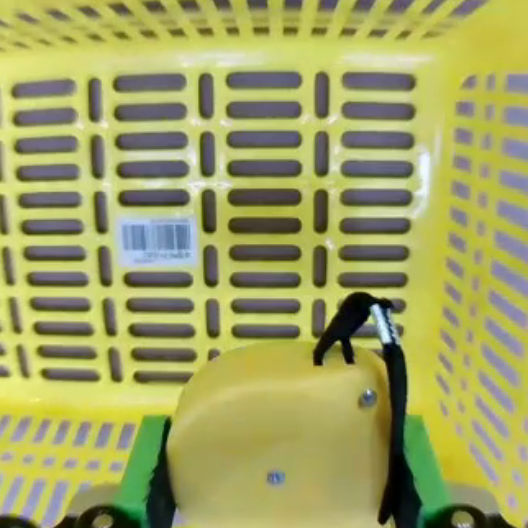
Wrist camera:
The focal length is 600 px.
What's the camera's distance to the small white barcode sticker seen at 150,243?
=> 28.7 cm
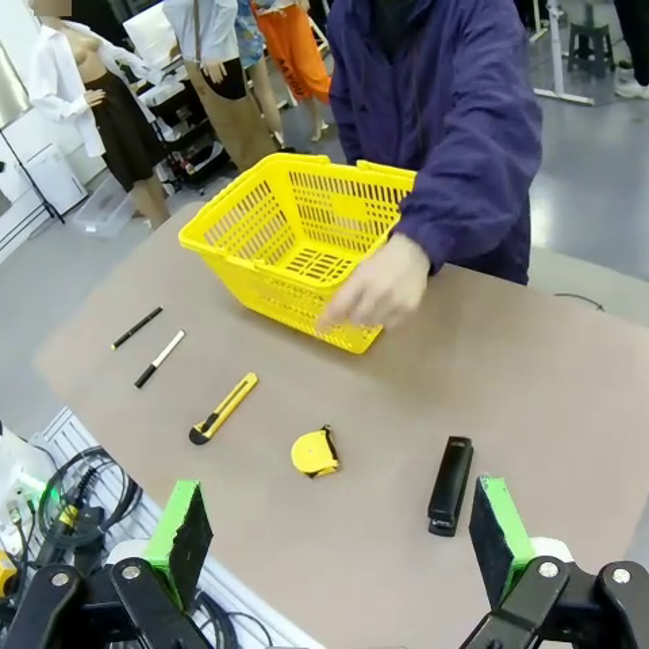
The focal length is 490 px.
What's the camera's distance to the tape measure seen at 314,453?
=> 63.4 cm
